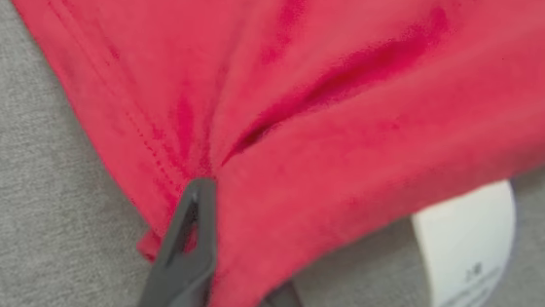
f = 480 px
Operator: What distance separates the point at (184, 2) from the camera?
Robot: The camera is 18.8cm from the point at (184, 2).
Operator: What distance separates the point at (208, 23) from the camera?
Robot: The camera is 18.1cm from the point at (208, 23).
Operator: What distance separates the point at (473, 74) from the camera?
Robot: The camera is 16.2cm from the point at (473, 74).
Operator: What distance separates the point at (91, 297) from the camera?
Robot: The camera is 12.5cm from the point at (91, 297).
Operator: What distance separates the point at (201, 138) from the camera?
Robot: The camera is 14.5cm from the point at (201, 138).
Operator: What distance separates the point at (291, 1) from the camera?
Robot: The camera is 18.9cm from the point at (291, 1).
